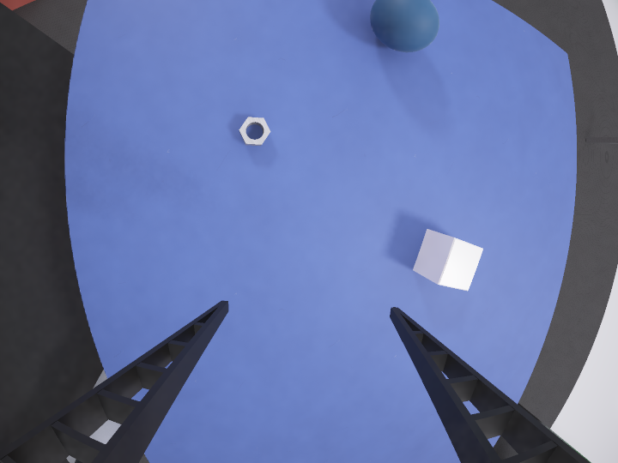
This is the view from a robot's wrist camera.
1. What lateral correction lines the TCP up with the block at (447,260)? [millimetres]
right by 110
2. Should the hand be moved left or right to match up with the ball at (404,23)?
right
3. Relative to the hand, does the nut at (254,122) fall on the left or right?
left
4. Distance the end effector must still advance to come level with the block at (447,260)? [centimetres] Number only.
8.6
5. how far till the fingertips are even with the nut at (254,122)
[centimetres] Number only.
7.4
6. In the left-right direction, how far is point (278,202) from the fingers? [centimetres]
left by 2.5
